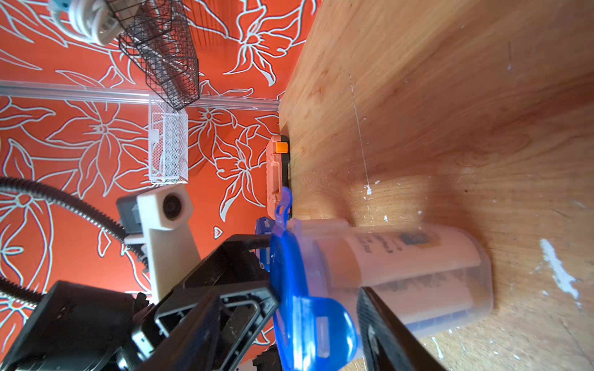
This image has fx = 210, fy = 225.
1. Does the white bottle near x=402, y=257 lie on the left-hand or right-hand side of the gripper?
right
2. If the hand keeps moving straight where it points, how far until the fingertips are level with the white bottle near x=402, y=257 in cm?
3.8 cm
